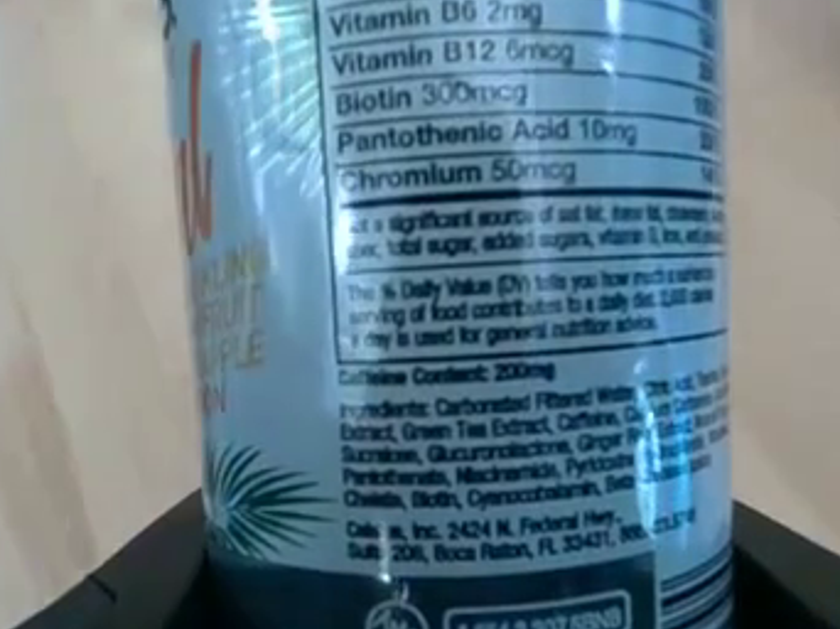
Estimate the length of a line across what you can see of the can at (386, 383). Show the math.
Physical size ≈ 5.0 cm
Endpoints: (201, 388), (729, 374)
Size in pixels = √((729 - 201)² + (388 - 374)²) = 528 px
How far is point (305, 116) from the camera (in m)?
0.066
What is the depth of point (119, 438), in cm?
32.5
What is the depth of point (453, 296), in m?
0.064
